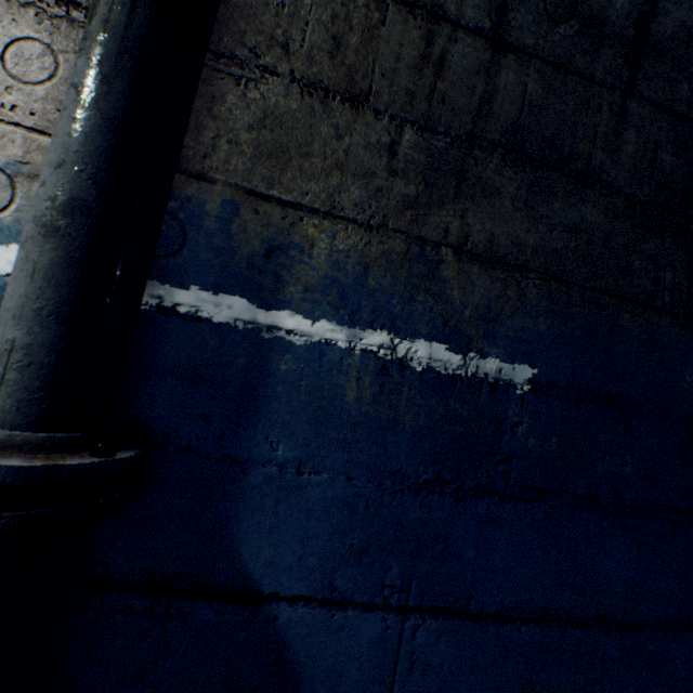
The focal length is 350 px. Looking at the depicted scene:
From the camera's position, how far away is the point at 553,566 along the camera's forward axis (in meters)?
1.01

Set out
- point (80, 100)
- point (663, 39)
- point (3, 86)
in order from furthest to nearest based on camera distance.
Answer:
point (663, 39) → point (3, 86) → point (80, 100)

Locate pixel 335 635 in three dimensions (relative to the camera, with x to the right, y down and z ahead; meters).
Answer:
(-0.03, 0.73, 0.87)

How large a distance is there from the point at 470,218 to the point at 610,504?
96cm

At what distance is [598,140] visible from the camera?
3.67 feet

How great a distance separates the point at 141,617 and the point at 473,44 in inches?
69.3

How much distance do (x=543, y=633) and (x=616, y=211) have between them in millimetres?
1303

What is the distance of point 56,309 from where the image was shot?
2.04 ft

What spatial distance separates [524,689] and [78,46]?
2.03 m

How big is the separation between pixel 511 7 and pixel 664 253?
36.0 inches

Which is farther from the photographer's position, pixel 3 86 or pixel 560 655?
pixel 560 655

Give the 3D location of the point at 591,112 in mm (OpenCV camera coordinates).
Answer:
(789, -755, 1115)

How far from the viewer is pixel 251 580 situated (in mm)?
841

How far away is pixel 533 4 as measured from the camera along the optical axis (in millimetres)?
1053

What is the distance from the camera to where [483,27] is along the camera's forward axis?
40.9 inches

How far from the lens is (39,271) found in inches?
24.4

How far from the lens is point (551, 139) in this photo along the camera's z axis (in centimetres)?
109

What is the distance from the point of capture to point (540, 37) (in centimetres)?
107

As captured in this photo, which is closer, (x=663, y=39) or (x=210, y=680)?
(x=210, y=680)

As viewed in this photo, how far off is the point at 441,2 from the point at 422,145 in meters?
0.43

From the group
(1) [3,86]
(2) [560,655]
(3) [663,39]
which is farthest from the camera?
(3) [663,39]

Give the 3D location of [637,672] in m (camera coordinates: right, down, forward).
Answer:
(0.87, 0.98, 1.04)

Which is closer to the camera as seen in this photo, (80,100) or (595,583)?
(80,100)
